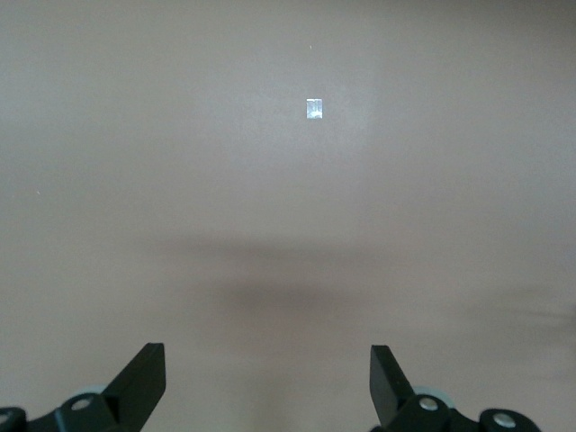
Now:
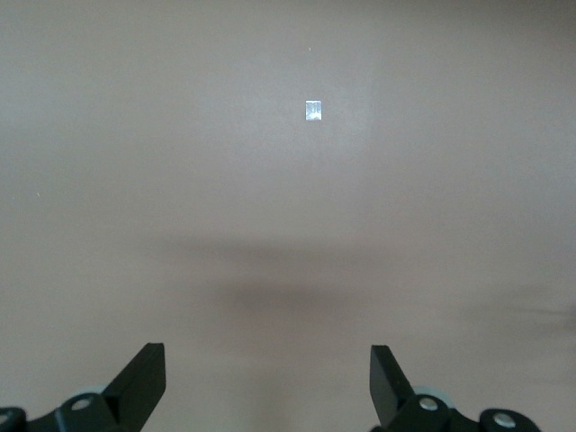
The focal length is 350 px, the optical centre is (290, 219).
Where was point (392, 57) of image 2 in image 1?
[394, 55]
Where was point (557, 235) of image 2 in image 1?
[558, 234]
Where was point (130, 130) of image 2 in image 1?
[129, 129]
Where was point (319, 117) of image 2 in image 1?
[319, 115]
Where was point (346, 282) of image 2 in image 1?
[346, 281]
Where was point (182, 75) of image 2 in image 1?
[182, 73]
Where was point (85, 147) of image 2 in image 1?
[85, 145]
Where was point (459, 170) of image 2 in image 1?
[460, 169]
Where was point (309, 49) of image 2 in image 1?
[310, 47]
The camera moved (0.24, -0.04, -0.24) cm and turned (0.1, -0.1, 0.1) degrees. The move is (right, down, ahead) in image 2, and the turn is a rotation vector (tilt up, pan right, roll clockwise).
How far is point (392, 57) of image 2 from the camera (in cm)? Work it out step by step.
Match in image 1: (394, 55)
Lens distortion: small
Corrected for the turn = (394, 55) rotated by (-0.1, 0.1, -0.1) degrees = (394, 55)
Shift in x = 394 - 392 = 2 px, too small to triangulate
Depth by eye ~ 53.8 cm
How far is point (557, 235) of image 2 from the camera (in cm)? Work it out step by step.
Match in image 1: (558, 234)
Lens distortion: small
Corrected for the turn = (558, 234) rotated by (-0.1, 0.1, -0.1) degrees = (559, 234)
Shift in x = 559 - 557 = 2 px, too small to triangulate
Depth by eye ~ 58.2 cm
